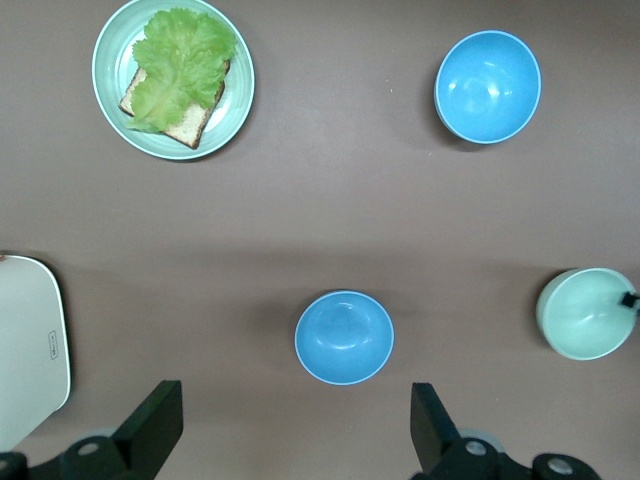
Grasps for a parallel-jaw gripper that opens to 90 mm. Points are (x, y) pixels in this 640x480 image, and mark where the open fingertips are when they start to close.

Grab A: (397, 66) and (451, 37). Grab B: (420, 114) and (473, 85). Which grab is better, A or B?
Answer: B

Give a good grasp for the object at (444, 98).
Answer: [[472, 102], [505, 153]]

